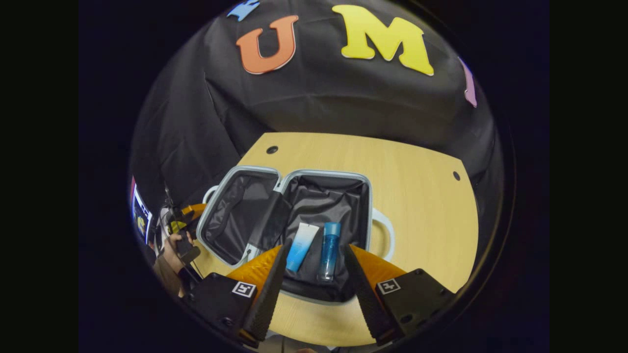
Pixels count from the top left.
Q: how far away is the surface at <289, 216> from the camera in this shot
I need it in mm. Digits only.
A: 381
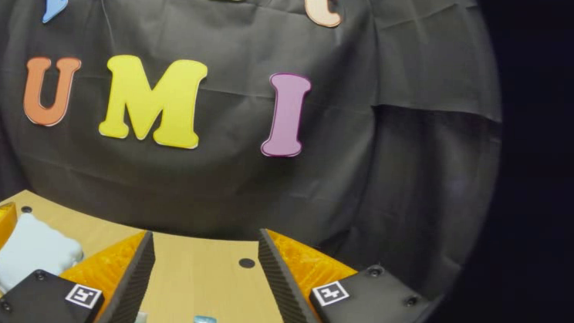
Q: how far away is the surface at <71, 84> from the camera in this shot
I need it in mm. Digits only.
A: 578
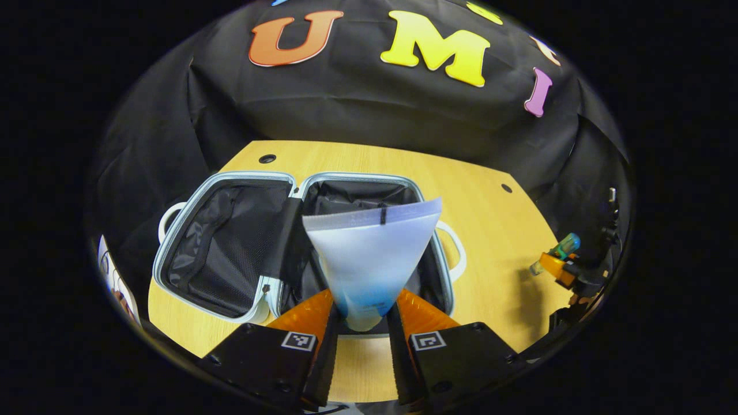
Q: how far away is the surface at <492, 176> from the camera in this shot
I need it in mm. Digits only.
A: 588
